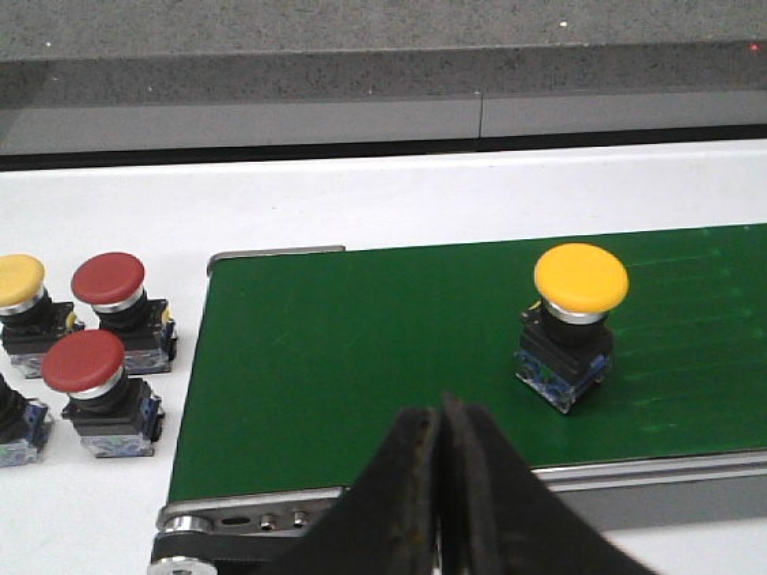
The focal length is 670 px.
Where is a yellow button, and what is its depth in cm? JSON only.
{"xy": [581, 277], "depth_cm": 27.7}
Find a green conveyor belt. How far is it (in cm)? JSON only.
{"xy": [741, 325], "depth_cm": 35.1}
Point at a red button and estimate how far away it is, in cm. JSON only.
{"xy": [79, 363], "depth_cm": 32.6}
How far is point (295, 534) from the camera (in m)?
0.298
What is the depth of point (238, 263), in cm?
38.4
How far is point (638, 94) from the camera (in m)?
0.549
